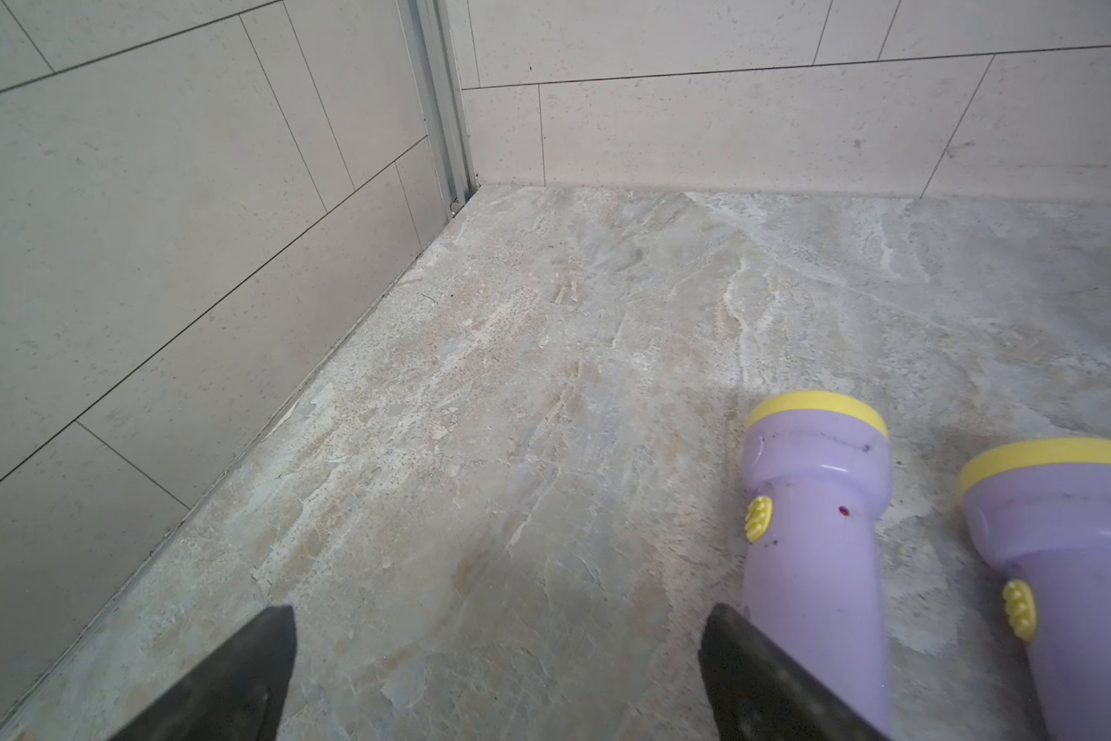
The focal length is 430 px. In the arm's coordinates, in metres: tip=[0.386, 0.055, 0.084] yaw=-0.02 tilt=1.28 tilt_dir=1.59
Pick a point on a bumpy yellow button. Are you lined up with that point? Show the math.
Bumpy yellow button: at (759, 513)
Spot straight below the gripper: (532, 705)
Gap right in the picture ≈ 0.086 m
Gap up in the picture ≈ 0.043 m
Picture right, in the arm's axes = (cos(yaw), sin(yaw)) = (cos(-0.02), sin(-0.02)) = (1.000, -0.020)
Picture up, in the arm's axes = (-sin(yaw), cos(yaw)) = (0.020, 1.000)
Move = gap right * picture right + gap up * picture up = 0.086 * (1.000, -0.020) + 0.043 * (0.020, 1.000) = (0.087, 0.041) m
New position = tip + move = (0.386, 0.055) + (0.087, 0.041) = (0.473, 0.096) m
Distance to move = sqrt(0.087^2 + 0.041^2) = 0.096 m
Lined up (within 0.02 m)? 0.096 >= 0.02, so no
